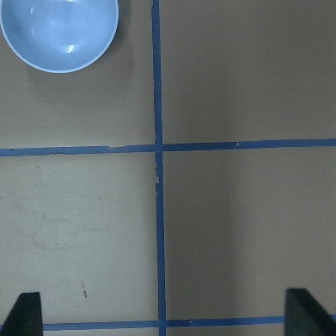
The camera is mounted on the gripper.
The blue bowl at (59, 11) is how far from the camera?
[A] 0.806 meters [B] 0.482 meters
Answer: B
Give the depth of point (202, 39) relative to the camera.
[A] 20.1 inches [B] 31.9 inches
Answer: A
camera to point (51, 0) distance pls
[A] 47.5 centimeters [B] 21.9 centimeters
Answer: A
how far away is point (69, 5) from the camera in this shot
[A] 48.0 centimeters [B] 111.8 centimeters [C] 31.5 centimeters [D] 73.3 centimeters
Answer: A
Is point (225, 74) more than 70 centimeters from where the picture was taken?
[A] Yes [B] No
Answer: B
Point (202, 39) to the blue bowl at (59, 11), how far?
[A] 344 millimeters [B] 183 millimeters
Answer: B
